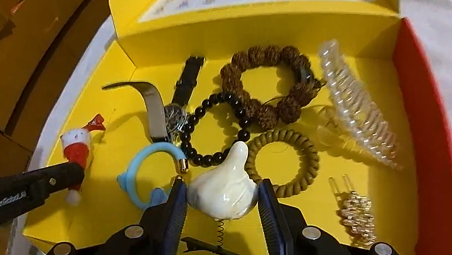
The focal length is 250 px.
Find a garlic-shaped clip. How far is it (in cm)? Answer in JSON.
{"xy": [225, 192], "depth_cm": 10.5}
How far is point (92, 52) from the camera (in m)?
0.393
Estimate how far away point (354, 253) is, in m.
0.066
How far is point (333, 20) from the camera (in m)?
0.196
